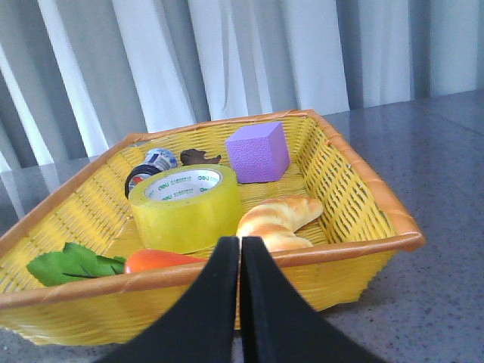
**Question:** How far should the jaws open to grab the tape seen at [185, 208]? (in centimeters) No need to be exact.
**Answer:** 11 cm

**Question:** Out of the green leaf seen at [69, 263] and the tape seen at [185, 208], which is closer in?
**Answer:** the green leaf

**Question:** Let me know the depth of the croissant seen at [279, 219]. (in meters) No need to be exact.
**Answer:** 0.31 m

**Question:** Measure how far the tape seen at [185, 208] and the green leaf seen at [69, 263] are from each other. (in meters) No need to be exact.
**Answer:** 0.11 m

